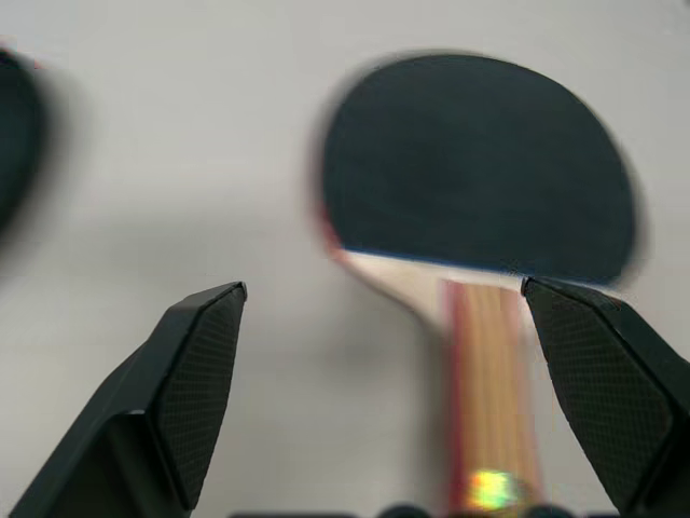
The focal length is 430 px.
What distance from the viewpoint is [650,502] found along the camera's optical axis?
0.066 meters

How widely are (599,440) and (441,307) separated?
0.106 metres

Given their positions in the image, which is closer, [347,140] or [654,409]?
[654,409]

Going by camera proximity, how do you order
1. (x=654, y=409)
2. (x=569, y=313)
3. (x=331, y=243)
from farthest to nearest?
(x=331, y=243)
(x=569, y=313)
(x=654, y=409)

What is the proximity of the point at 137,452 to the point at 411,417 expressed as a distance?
117 millimetres

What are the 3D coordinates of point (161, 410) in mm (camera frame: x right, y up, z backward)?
(-26, -22, -61)

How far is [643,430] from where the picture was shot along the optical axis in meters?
0.065

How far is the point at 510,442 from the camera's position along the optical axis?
14.9 cm

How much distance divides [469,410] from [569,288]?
0.268ft

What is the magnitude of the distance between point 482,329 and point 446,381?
0.026 m

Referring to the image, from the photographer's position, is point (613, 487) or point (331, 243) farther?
point (331, 243)

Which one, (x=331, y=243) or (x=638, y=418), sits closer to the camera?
(x=638, y=418)

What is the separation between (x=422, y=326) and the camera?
0.178 metres

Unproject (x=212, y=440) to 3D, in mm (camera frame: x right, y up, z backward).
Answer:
(-24, -34, -79)

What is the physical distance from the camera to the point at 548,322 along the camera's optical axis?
9.6cm

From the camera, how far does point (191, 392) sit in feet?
0.230

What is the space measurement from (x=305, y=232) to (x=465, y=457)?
112mm

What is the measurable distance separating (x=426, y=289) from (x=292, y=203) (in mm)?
74

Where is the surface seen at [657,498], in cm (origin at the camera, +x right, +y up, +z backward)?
(4.9, -3.7, -6.5)

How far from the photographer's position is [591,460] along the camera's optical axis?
7.8 cm

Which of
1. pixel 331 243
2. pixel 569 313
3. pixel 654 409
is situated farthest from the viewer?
pixel 331 243

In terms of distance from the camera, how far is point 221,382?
0.085 m

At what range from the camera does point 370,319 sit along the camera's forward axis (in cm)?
17.8
